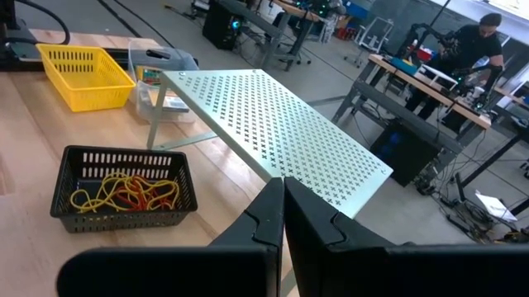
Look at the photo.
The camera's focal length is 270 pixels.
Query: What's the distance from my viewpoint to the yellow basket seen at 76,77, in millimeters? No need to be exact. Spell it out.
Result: Five hundred forty millimetres.
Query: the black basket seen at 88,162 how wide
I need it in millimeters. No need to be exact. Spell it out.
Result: One hundred eight millimetres.
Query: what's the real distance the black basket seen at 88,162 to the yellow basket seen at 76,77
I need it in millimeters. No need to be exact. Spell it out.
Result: Two hundred eighty-two millimetres.
